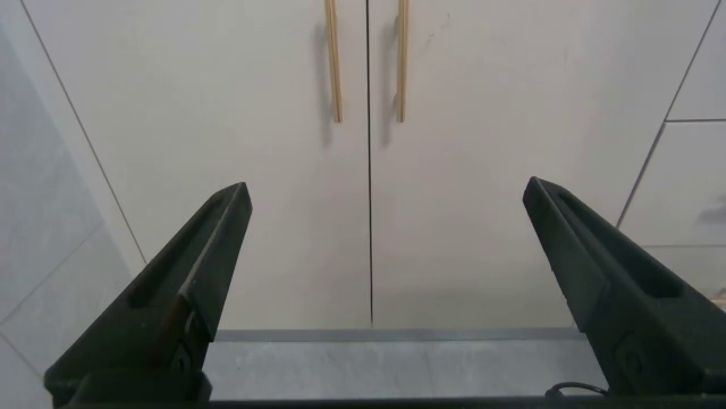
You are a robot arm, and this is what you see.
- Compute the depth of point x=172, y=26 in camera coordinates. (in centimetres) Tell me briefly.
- The depth at point x=172, y=26 is 45.1 centimetres.
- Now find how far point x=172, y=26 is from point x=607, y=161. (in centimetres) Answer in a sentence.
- Taking depth into account, point x=607, y=161 and point x=172, y=26 are 63.5 centimetres apart.
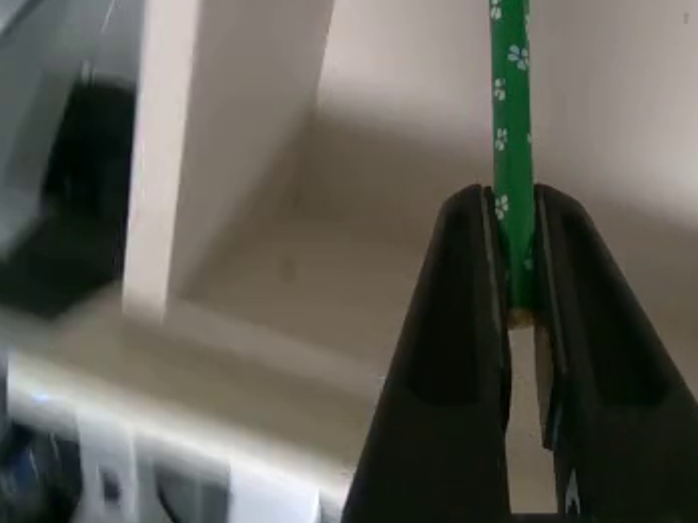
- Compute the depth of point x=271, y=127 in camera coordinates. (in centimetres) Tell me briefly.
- The depth at point x=271, y=127 is 32.9 centimetres.
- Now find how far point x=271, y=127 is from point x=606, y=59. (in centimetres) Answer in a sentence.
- Taking depth into account, point x=606, y=59 and point x=271, y=127 are 17.0 centimetres apart.
